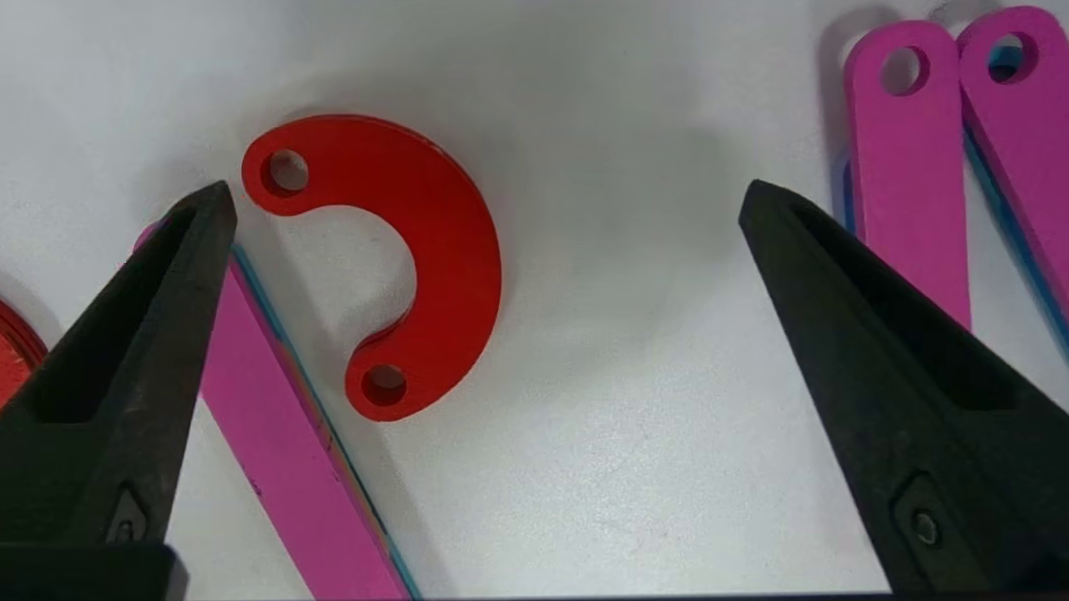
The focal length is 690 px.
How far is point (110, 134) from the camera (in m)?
0.147
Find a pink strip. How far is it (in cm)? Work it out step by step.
Position in the image: (907, 124)
Endpoints: (853, 180), (961, 173)
Span in the image = √((961 - 853)² + (180 - 173)²) = 108 px
Real span ≈ 2.1 cm
Depth = focal length · real span / span in the image = 690 · 2.1 / 108 = 13.4 cm
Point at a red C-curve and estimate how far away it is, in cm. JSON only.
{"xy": [379, 170], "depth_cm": 14.2}
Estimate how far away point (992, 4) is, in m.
0.136
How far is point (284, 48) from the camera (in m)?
0.142
